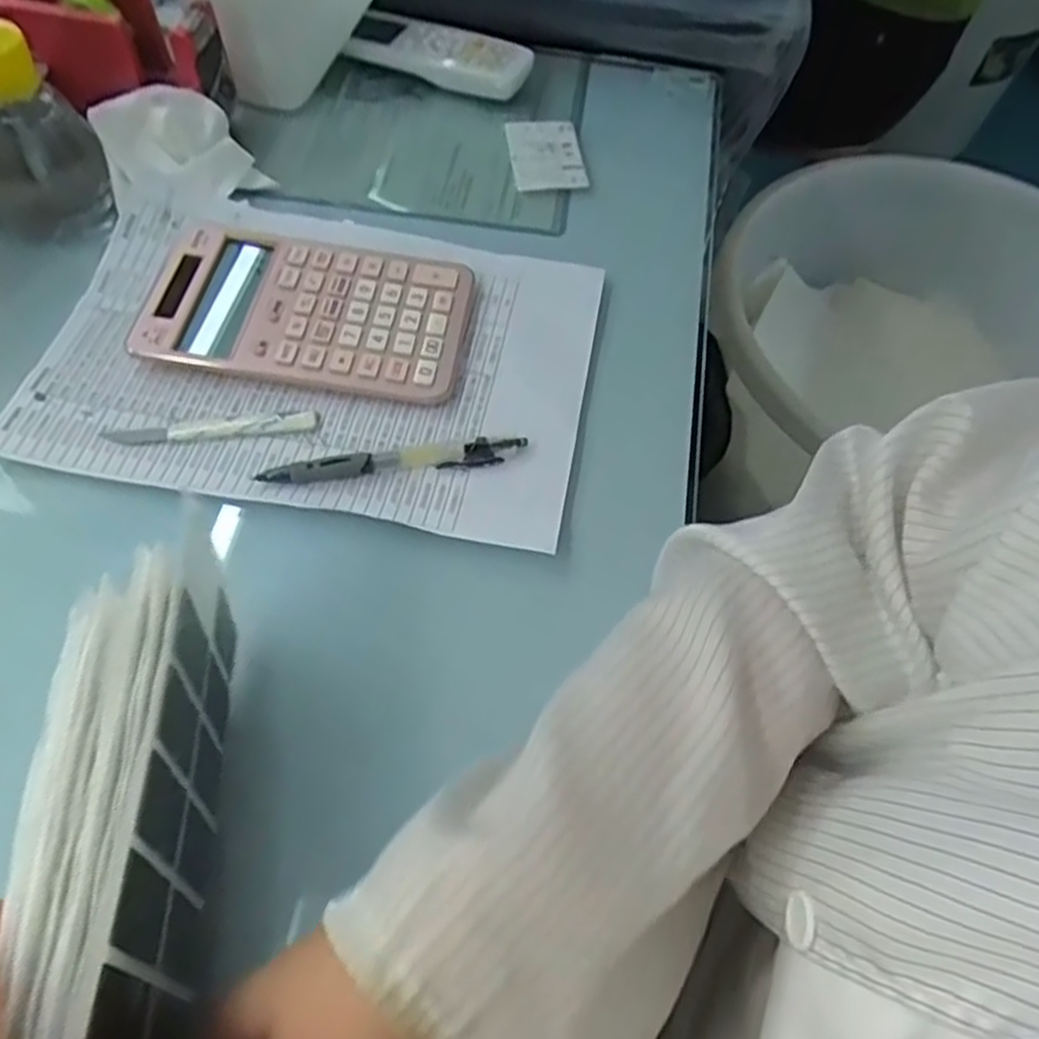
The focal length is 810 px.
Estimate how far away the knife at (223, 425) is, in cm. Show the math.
Edge pixels: (105, 438), (319, 420)
Physical size across the view ≈ 11.3 cm
Size in the image = sqrt((319 - 105)^2 + (438 - 420)^2) = 215 px
Depth = focal length * physical size / size in the image = 810 * 11.3 / 215 = 42.6 cm
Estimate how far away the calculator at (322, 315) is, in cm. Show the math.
Edge pixels: (154, 285), (465, 343)
Physical size across the view ≈ 18.2 cm
Size in the image = sqrt((465 - 154)^2 + (343 - 285)^2) = 316 px
Depth = focal length * physical size / size in the image = 810 * 18.2 / 316 = 46.7 cm
